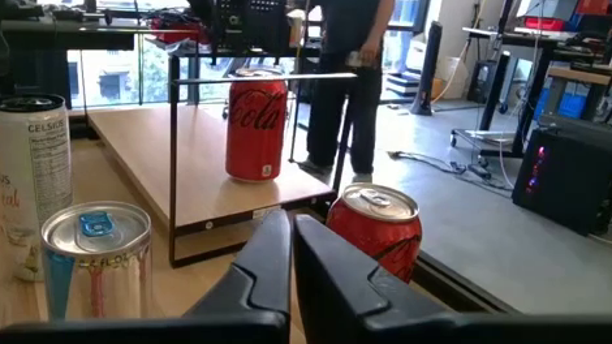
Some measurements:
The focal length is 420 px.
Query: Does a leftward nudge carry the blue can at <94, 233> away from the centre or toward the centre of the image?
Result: away from the centre
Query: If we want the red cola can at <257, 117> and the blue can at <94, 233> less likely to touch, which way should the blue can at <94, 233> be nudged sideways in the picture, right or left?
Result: left
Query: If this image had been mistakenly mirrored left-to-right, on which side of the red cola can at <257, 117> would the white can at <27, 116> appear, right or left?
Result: right
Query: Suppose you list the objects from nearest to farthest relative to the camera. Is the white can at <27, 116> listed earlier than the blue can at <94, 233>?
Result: no
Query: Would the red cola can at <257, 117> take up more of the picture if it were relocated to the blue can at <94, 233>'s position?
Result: yes
